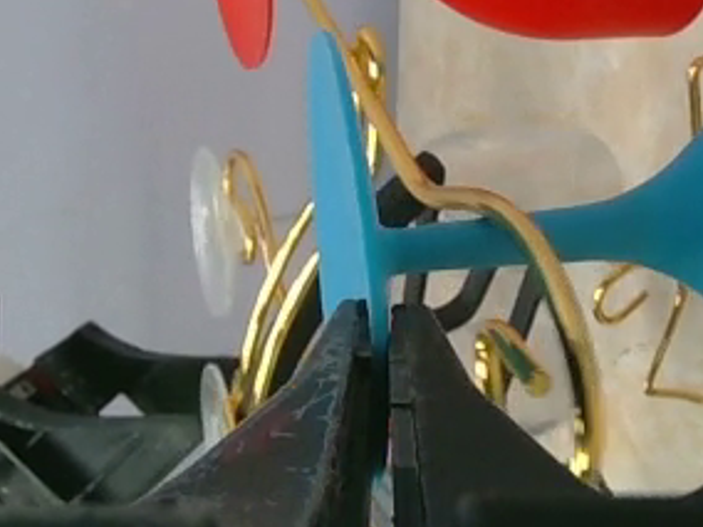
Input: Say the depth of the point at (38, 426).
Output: 53.1 centimeters.
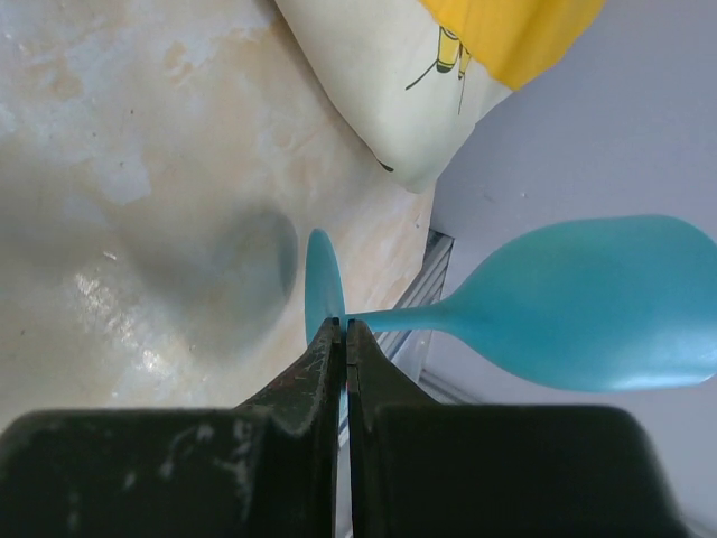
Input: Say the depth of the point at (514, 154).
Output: 34.3 centimeters.
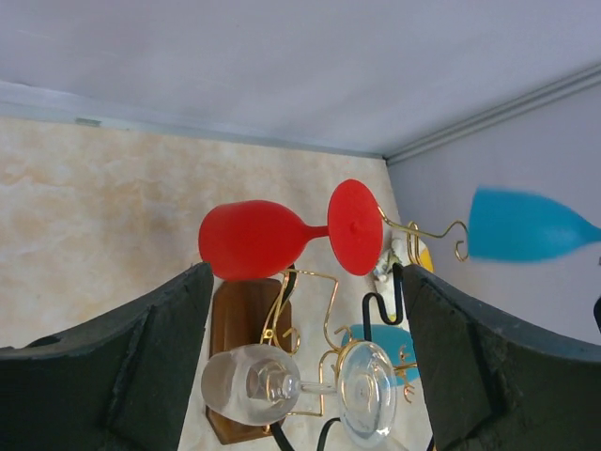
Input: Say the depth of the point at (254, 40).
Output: 40.7 centimeters.
